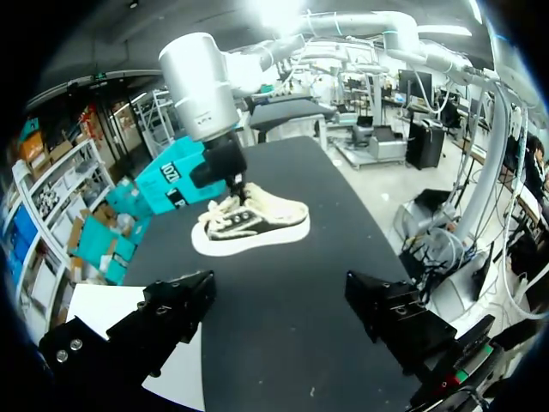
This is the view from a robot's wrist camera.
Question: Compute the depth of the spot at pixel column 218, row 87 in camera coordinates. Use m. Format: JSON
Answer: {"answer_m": 0.222}

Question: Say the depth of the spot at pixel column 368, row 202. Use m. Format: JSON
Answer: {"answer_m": 1.442}

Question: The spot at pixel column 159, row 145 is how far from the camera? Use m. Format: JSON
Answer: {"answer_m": 3.055}

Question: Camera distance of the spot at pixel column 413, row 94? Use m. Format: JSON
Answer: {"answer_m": 1.377}

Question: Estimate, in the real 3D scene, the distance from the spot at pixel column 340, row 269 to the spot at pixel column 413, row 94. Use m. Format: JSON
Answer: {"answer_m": 2.357}

